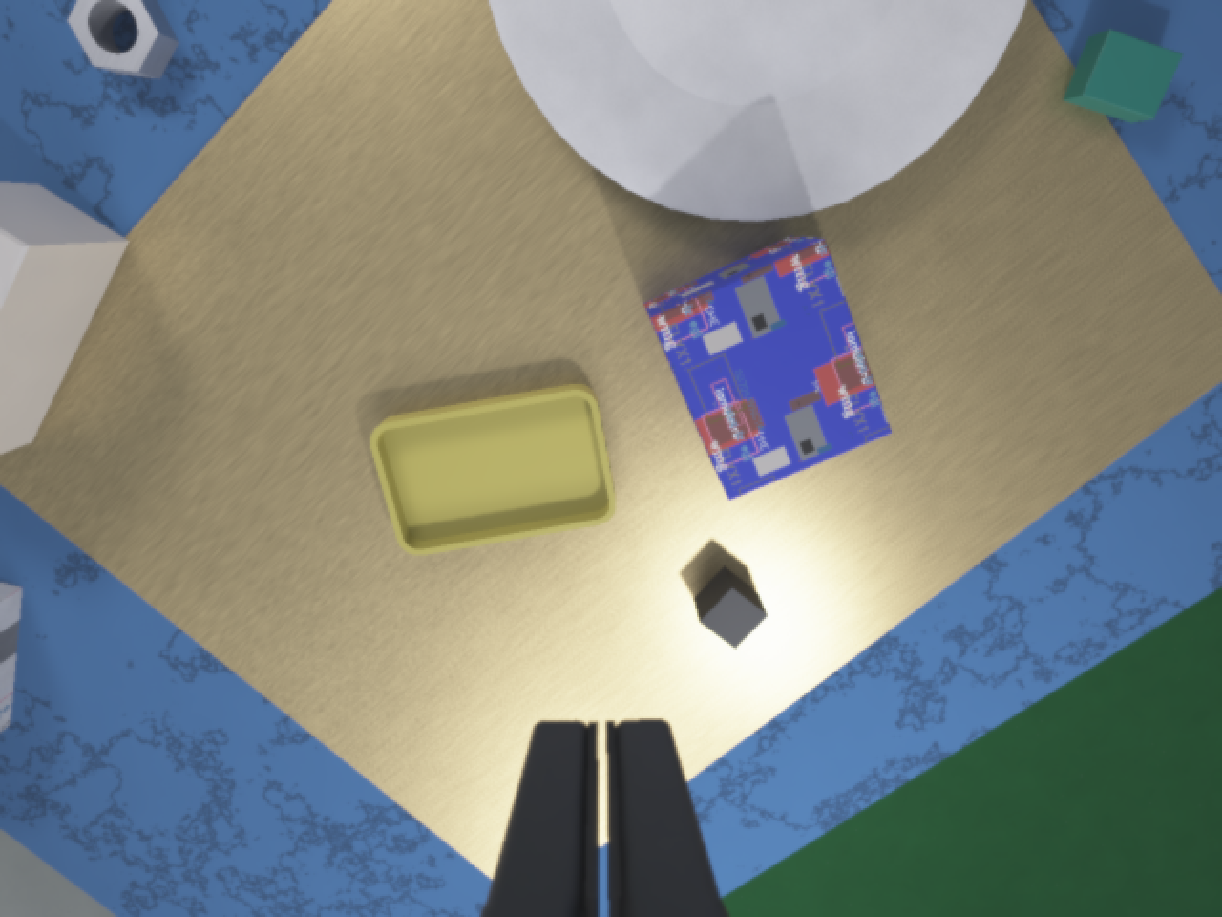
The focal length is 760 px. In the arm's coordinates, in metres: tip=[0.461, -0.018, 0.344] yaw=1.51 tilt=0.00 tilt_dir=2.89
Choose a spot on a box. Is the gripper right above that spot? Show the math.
Box: at (770, 363)
Spot straight below the gripper: (597, 334)
Error right in the picture ≈ 0.073 m
Error up in the picture ≈ -0.004 m
Picture right, in the arm's axes = (cos(yaw), sin(yaw)) = (cos(1.51), sin(1.51)) = (0.061, 0.998)
Picture up, in the arm's axes = (-sin(yaw), cos(yaw)) = (-0.998, 0.061)
Move = error right × picture right + error up × picture up = 0.073 × (0.061, 0.998) + (-0.004) × (-0.998, 0.061) = (0.008, 0.073) m
New position = tip + move = (0.461, -0.018) + (0.008, 0.073) = (0.469, 0.055) m
Length of the move = √(0.008² + 0.073²) = 0.073 m
Lined up (within 0.02 m)? 0.073 ≥ 0.02, so no
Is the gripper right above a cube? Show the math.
Cube: at (730, 608)
Spot straight below the gripper: (597, 334)
Error right in the picture ≈ 0.068 m
Error up in the picture ≈ -0.138 m
Picture right, in the arm's axes = (cos(yaw), sin(yaw)) = (cos(1.51), sin(1.51)) = (0.061, 0.998)
Picture up, in the arm's axes = (-sin(yaw), cos(yaw)) = (-0.998, 0.061)
Move = error right × picture right + error up × picture up = 0.068 × (0.061, 0.998) + (-0.138) × (-0.998, 0.061) = (0.142, 0.059) m
New position = tip + move = (0.461, -0.018) + (0.142, 0.059) = (0.603, 0.041) m
Length of the move = √(0.142² + 0.059²) = 0.154 m
Lined up (within 0.02 m)? 0.154 ≥ 0.02, so no
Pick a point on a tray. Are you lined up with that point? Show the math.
Tray: at (495, 469)
Spot straight below the gripper: (597, 334)
Error right in the picture ≈ -0.054 m
Error up in the picture ≈ -0.068 m
Picture right, in the arm's axes = (cos(yaw), sin(yaw)) = (cos(1.51), sin(1.51)) = (0.061, 0.998)
Picture up, in the arm's axes = (-sin(yaw), cos(yaw)) = (-0.998, 0.061)
Move = error right × picture right + error up × picture up = -0.054 × (0.061, 0.998) + (-0.068) × (-0.998, 0.061) = (0.065, -0.058) m
New position = tip + move = (0.461, -0.018) + (0.065, -0.058) = (0.526, -0.076) m
Length of the move = √(0.065² + (-0.058)²) = 0.087 m
Lined up (within 0.02 m)? 0.087 ≥ 0.02, so no
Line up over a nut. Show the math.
Nut: at (104, 48)
Spot straight below the gripper: (597, 334)
Error right in the picture ≈ -0.209 m
Error up in the picture ≈ 0.125 m
Picture right, in the arm's axes = (cos(yaw), sin(yaw)) = (cos(1.51), sin(1.51)) = (0.061, 0.998)
Picture up, in the arm's axes = (-sin(yaw), cos(yaw)) = (-0.998, 0.061)
Move = error right × picture right + error up × picture up = -0.209 × (0.061, 0.998) + 0.125 × (-0.998, 0.061) = (-0.137, -0.201) m
New position = tip + move = (0.461, -0.018) + (-0.137, -0.201) = (0.324, -0.219) m
Length of the move = √((-0.137)² + (-0.201)²) = 0.243 m
Already lined up (within 0.02 m)? 0.243 ≥ 0.02, so no
